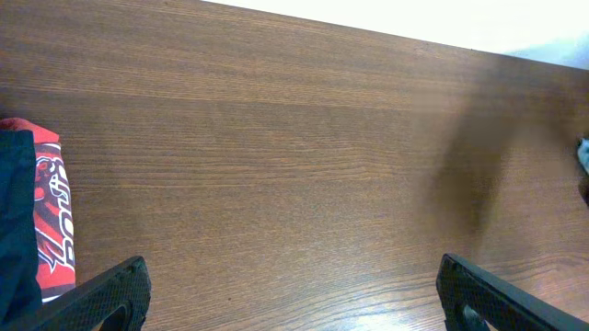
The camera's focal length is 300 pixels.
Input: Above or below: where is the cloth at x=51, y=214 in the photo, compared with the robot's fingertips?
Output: above
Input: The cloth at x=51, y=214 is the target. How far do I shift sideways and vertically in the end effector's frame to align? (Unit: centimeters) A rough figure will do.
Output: 19 cm left, then 7 cm down
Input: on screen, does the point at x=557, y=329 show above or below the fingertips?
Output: below
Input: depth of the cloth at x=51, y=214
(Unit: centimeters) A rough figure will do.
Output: 24 cm
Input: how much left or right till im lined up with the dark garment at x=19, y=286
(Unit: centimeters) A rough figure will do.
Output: 17 cm left
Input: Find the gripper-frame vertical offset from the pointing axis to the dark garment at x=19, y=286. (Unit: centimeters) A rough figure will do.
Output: 8 cm down
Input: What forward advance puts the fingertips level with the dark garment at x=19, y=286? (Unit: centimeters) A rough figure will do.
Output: 6 cm
